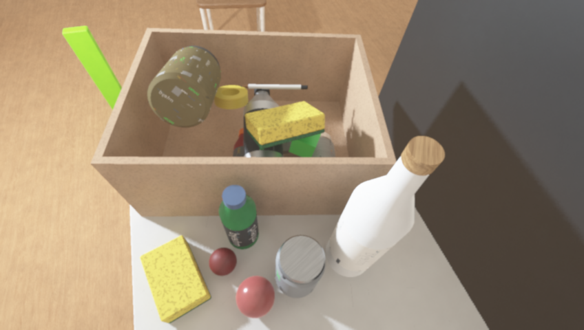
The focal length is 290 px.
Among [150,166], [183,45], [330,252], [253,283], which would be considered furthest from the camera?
[183,45]

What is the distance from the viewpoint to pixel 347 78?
24.03 inches

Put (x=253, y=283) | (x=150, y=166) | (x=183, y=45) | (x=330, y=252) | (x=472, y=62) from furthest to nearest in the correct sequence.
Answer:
(x=472, y=62) > (x=183, y=45) > (x=330, y=252) > (x=253, y=283) > (x=150, y=166)

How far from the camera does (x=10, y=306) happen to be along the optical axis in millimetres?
1232

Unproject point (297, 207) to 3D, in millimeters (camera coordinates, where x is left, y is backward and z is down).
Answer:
(-9, -496, 73)

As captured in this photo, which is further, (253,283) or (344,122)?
(344,122)

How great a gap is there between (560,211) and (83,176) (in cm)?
195.7

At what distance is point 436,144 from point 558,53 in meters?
0.38

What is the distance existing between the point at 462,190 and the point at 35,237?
1826mm

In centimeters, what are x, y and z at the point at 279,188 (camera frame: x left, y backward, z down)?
(1.8, -43.6, 3.5)

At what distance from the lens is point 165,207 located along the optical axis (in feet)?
1.57

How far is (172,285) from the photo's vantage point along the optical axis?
41.7 cm

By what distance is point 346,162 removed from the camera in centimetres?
38.8

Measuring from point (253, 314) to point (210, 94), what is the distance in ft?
1.03

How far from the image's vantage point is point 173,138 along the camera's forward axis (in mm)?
600

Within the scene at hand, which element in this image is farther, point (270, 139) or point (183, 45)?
point (183, 45)

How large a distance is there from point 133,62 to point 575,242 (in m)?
0.80

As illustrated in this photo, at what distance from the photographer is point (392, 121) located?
0.90 m

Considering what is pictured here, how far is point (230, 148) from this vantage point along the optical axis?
594mm

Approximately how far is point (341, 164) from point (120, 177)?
0.30 m

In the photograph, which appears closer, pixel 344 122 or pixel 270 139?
pixel 270 139

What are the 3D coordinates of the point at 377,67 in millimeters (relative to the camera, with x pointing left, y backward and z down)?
(-676, -2262, -768)

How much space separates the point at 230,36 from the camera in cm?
53.6
